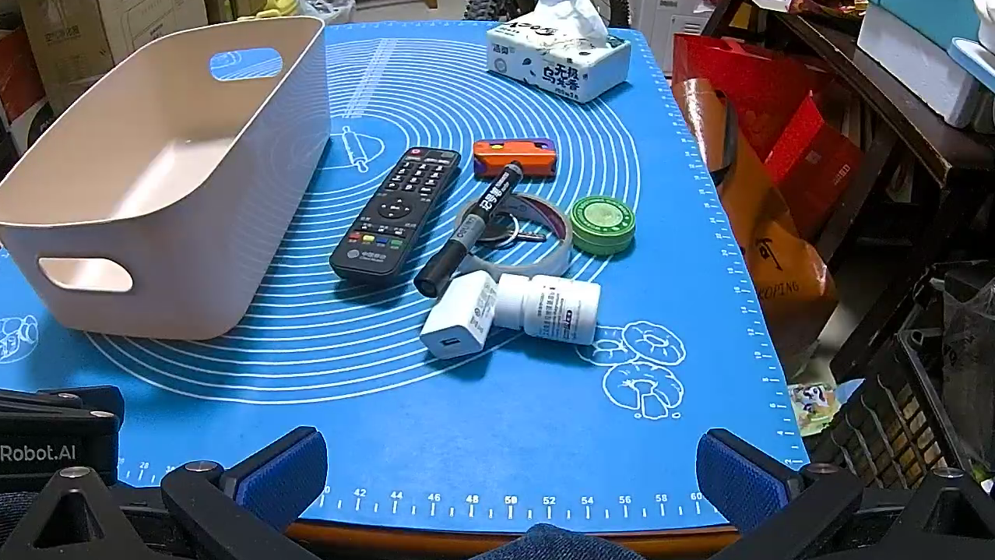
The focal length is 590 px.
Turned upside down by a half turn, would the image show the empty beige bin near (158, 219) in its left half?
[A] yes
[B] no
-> [B]
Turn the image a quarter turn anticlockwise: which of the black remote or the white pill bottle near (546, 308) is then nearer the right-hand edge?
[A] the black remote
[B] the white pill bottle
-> [B]
